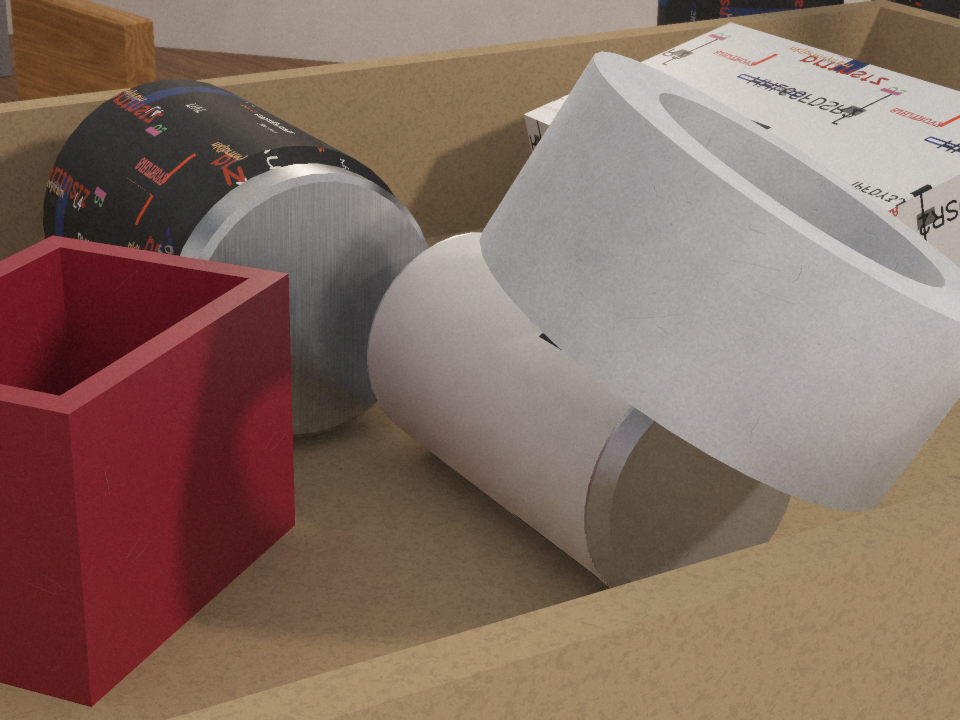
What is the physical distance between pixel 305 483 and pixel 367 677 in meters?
0.231

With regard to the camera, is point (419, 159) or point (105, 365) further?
point (419, 159)

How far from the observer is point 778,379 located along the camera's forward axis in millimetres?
364

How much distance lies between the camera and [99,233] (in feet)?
1.828

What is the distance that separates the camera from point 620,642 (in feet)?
1.038

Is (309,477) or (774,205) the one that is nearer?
(774,205)

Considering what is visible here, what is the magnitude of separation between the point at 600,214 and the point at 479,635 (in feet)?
0.330

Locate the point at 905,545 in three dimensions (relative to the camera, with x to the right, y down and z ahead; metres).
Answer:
(0.081, 0.035, 0.347)

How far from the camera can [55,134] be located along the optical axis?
25.20 inches

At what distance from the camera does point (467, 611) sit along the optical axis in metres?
0.462

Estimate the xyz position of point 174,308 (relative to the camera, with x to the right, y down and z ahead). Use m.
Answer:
(-0.081, -0.014, 0.485)

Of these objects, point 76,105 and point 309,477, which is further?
point 76,105

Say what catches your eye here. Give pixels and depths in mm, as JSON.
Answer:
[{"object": "can", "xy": [550, 428], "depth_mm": 453}]

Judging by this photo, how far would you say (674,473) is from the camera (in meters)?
0.444

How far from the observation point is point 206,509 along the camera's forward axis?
17.92 inches

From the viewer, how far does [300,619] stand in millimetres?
457

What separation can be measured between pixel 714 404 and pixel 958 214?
0.249m

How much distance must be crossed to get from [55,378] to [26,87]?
106.30 inches
